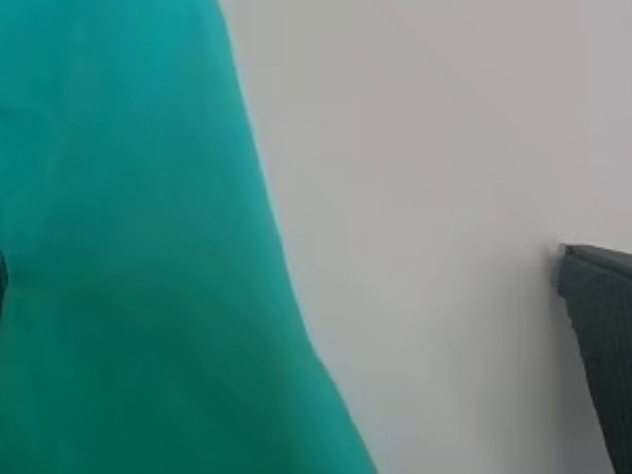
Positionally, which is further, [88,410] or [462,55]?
[462,55]

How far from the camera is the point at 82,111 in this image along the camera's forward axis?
9.5cm

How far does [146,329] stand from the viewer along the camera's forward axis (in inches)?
3.45

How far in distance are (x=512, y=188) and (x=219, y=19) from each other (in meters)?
0.04

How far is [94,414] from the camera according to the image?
0.283 ft

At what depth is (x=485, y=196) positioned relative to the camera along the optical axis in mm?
109

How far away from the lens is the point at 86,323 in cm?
8.9

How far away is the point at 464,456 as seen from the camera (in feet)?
0.32

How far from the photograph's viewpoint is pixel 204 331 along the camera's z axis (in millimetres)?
87

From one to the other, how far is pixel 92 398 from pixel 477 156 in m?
0.06

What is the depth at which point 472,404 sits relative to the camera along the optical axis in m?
0.10

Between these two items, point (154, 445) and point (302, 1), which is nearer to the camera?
point (154, 445)

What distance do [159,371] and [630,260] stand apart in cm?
5.2

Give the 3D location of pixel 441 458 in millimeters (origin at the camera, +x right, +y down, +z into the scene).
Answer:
(14, 25, 96)

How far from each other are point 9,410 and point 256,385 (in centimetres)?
2.8

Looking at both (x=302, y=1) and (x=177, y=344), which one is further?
(x=302, y=1)

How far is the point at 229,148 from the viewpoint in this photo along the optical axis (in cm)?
9.3

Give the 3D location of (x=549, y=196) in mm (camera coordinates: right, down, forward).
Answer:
(30, -5, 110)

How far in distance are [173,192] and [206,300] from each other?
13mm

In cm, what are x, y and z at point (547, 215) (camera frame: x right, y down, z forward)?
(2.9, -0.3, 10.9)
